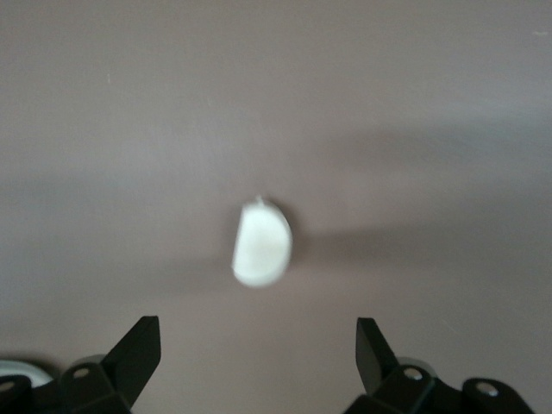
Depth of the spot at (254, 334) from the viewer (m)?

Approximately 0.314 m.

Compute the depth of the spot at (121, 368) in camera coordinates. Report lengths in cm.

Approximately 11.6 cm.

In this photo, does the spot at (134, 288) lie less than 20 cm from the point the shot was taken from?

No.

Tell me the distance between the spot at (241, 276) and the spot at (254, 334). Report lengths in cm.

Approximately 7.6 cm.

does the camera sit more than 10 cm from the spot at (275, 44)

Yes.

